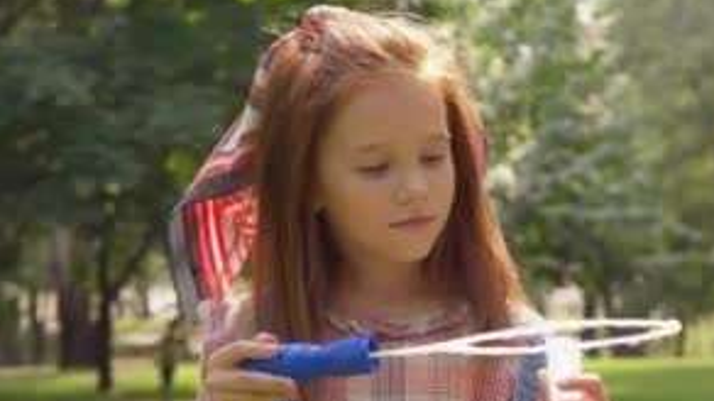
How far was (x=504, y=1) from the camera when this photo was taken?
106 ft

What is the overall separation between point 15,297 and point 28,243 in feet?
60.3

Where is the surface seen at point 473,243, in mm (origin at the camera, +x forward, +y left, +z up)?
(3009, -207, -76)

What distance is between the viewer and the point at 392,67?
282 centimetres

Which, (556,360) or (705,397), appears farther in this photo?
(705,397)

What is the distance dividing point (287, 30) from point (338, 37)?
0.96 feet

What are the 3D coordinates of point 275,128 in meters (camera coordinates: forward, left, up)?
(2.92, 0.14, 0.12)

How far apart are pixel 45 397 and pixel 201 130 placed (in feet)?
37.7

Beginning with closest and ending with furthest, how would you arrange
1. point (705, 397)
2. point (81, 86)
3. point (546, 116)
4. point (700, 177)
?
point (81, 86), point (705, 397), point (546, 116), point (700, 177)

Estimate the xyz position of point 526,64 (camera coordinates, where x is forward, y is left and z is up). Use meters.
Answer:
(31.29, -3.15, 2.51)

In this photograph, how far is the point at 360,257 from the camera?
2965 millimetres

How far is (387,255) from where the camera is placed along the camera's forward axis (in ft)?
9.50

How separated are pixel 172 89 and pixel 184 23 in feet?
5.78

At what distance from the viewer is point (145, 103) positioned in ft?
69.1

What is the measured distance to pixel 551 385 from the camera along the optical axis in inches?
104

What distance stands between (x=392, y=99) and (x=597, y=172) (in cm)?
2811

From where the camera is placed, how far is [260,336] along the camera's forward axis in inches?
103

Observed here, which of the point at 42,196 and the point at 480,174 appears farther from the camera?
the point at 42,196

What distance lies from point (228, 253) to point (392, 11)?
1.93ft

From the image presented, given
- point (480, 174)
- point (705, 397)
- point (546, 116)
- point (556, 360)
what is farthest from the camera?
point (546, 116)

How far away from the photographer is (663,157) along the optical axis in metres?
37.8

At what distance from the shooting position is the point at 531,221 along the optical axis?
95.6ft

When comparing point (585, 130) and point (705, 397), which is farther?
point (585, 130)
